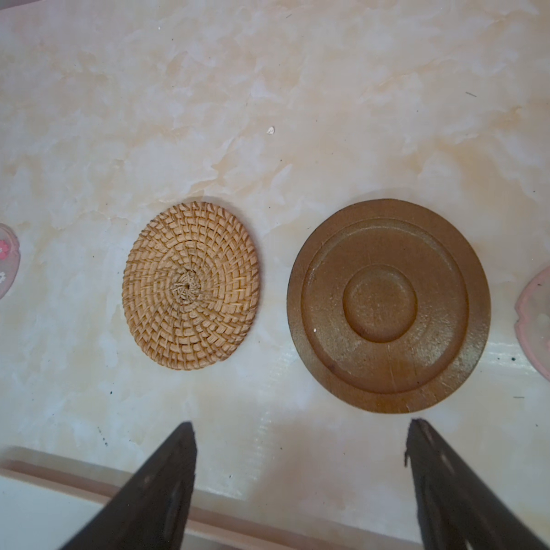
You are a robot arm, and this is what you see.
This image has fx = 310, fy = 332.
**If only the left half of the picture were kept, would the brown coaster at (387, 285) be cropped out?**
Yes

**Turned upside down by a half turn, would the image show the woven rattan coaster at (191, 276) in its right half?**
Yes

